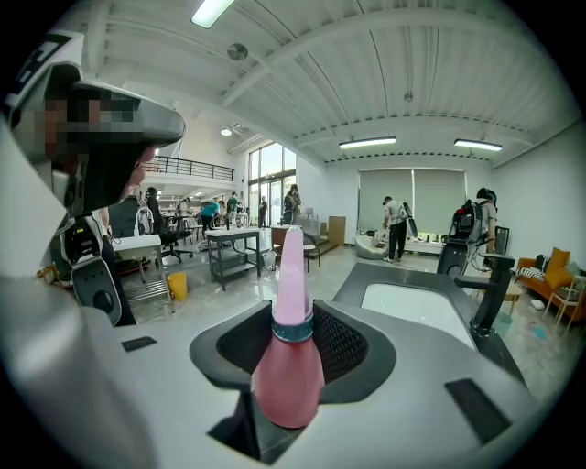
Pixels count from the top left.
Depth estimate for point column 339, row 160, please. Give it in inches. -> 172in
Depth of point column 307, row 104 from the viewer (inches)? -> 71in
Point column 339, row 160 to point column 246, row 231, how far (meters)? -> 4.12m
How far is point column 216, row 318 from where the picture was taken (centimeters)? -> 118cm
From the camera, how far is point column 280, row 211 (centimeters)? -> 612cm
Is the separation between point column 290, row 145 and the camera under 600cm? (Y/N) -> Y
